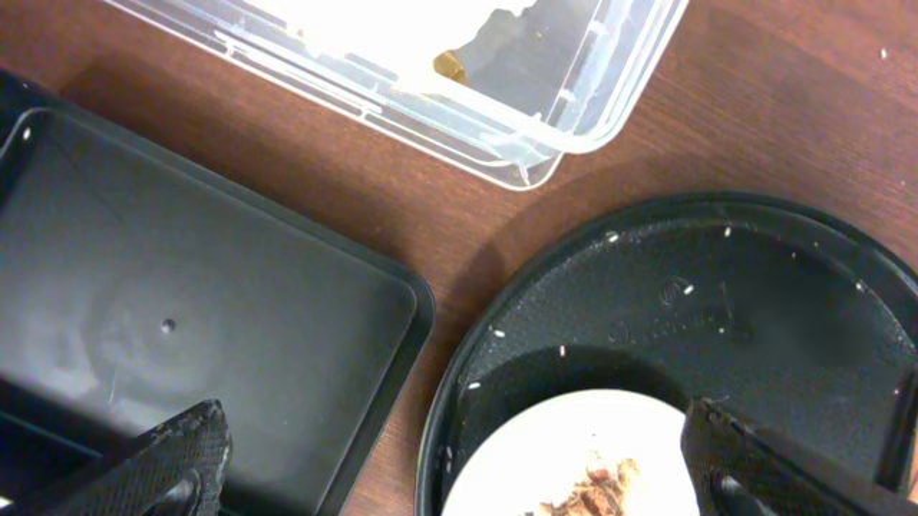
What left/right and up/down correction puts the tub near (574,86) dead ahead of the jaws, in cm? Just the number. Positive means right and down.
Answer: (+7.2, -4.2)
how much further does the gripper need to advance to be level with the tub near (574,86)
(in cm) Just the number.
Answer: 23.7
